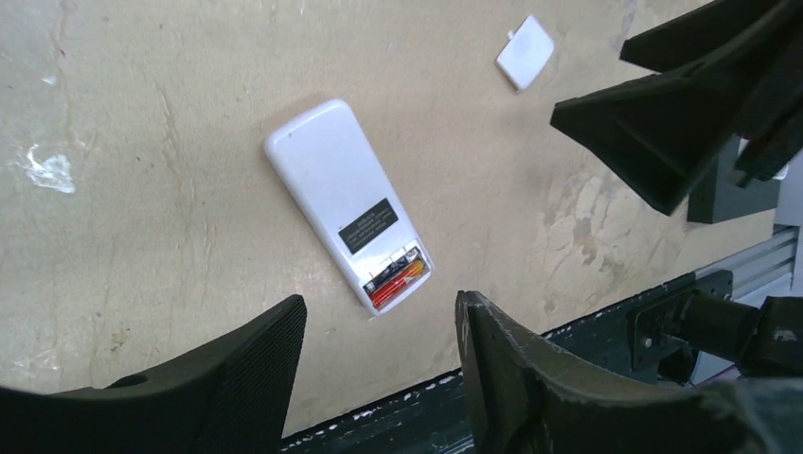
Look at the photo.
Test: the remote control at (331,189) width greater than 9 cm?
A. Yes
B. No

B. No

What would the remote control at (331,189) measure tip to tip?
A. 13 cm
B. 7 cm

A. 13 cm

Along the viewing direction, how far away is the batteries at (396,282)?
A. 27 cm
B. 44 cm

A. 27 cm

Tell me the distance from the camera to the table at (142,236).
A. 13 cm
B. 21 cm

B. 21 cm

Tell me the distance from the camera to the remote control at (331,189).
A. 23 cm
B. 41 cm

A. 23 cm

